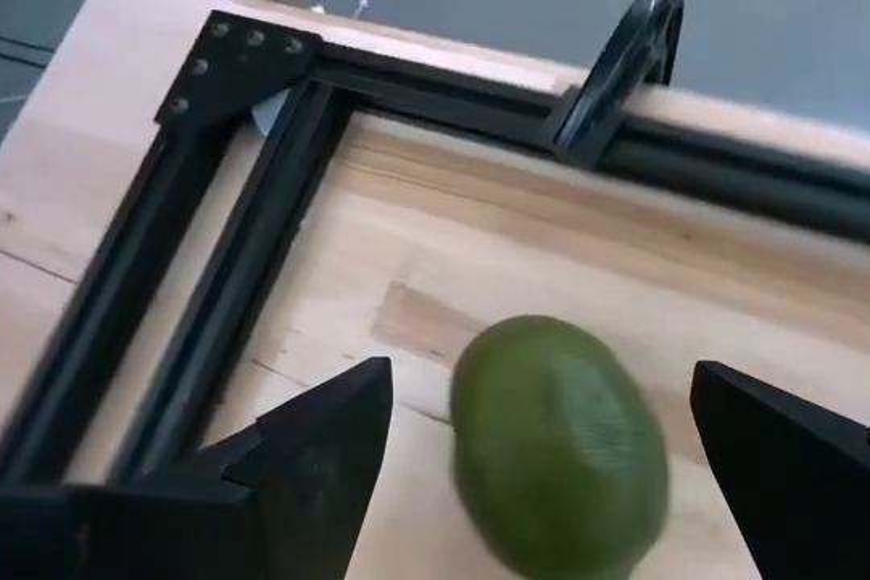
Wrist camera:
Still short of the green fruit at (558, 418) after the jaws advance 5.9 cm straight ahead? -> no
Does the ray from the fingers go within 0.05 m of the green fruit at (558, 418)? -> yes
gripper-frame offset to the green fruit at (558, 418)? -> right 0.5 cm, down 3.1 cm and forward 3.5 cm
